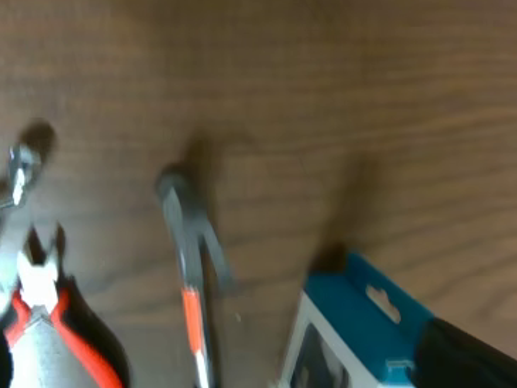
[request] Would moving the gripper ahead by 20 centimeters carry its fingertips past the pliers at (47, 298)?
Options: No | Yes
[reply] Yes
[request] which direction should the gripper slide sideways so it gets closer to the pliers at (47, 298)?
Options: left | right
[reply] left
